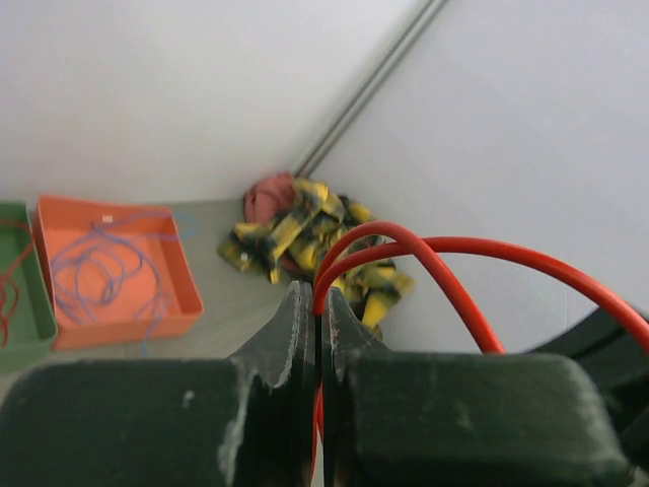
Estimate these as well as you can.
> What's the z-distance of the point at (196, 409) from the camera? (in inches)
Approx. 1.2 in.
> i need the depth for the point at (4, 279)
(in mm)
Approx. 485 mm.
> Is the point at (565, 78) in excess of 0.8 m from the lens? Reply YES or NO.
NO.
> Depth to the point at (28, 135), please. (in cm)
Approx. 48.1 cm.
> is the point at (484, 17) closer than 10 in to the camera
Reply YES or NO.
NO.
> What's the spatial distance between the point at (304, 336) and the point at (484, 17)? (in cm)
Approx. 78.2 cm.
